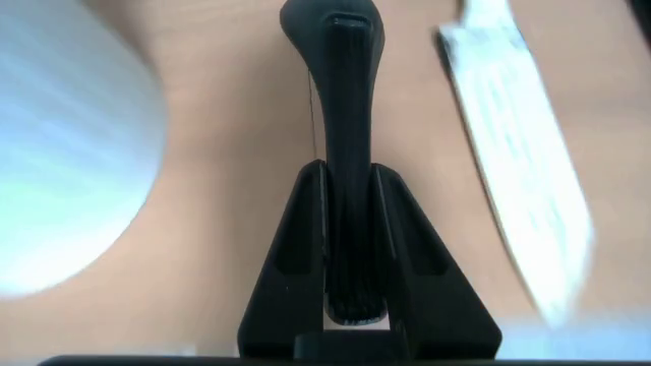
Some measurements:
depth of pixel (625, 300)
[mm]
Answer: approx. 175mm
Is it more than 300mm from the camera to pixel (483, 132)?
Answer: nope
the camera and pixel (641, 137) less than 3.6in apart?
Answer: nope
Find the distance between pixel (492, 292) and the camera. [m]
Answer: approx. 0.181m
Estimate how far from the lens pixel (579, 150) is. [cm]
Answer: approx. 20.0cm
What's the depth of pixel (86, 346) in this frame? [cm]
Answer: approx. 19.6cm
